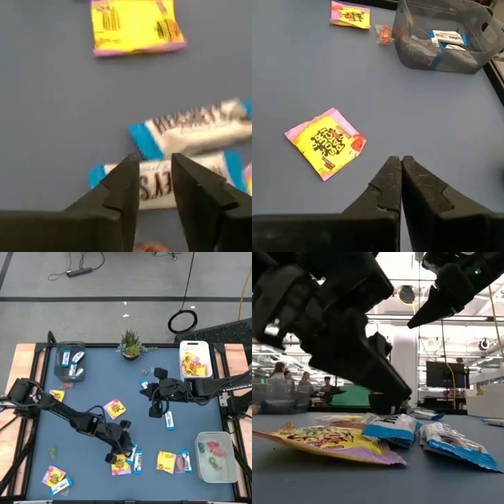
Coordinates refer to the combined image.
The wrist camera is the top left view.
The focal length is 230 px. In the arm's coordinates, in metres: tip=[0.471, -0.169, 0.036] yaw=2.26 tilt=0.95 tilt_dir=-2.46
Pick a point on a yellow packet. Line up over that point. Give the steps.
Yellow packet: at (133, 26)
Going straight down, the gripper lands at: (153, 180)
Error right in the image ≈ -0.011 m
Error up in the image ≈ 0.141 m
Image right, in the arm's axes = (cos(yaw), sin(yaw)) = (cos(2.26), sin(2.26)) = (-0.636, 0.772)
Image up, in the arm's axes = (-sin(yaw), cos(yaw)) = (-0.772, -0.636)
Move = error right × image right + error up × image up = -0.011 × (-0.636, 0.772) + 0.141 × (-0.772, -0.636) = (-0.102, -0.098) m
Target = tip + move = (0.471, -0.169) + (-0.102, -0.098) = (0.369, -0.267) m
Length of the move = √((-0.102)² + (-0.098)²) = 0.141 m
Lined up before moving (within 0.02 m)? 0.141 ≥ 0.02, so no
